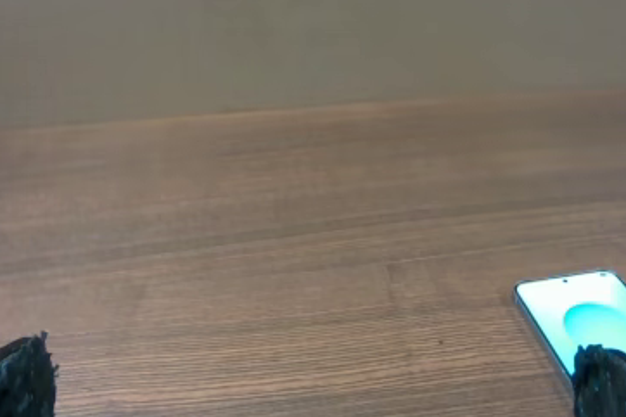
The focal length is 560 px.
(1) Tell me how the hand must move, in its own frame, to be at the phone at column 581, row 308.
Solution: right: 15.0 cm, down: 14.3 cm, forward: 19.0 cm
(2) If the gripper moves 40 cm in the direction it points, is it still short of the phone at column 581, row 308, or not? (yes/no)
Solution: no
